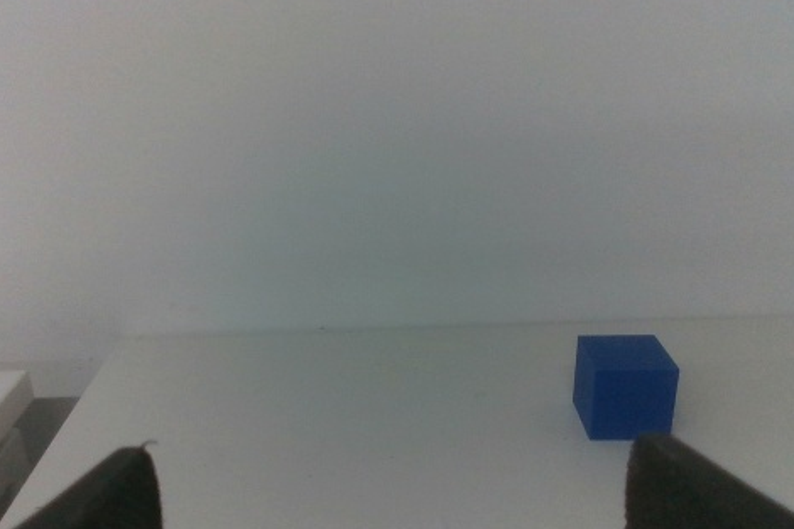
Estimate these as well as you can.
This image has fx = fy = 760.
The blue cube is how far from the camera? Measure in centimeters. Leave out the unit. 46.2
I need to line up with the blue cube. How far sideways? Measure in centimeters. right 15.0
